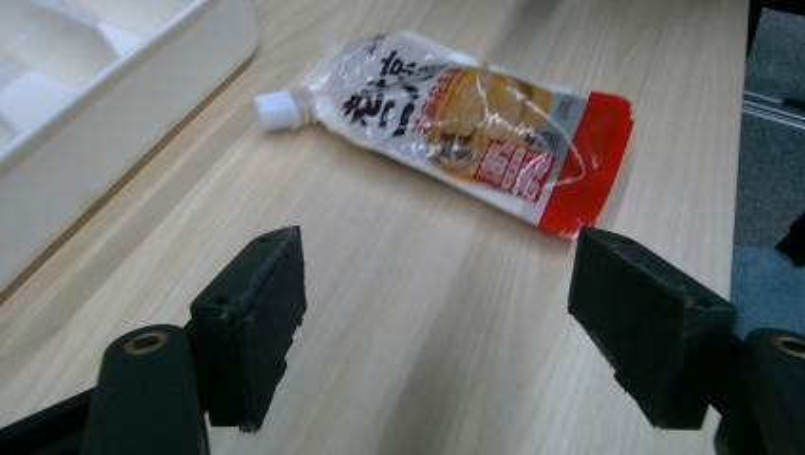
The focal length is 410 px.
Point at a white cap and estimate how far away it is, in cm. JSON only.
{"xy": [278, 107], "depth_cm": 19.5}
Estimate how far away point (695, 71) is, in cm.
23.5
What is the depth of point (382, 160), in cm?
20.2
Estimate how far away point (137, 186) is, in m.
0.20
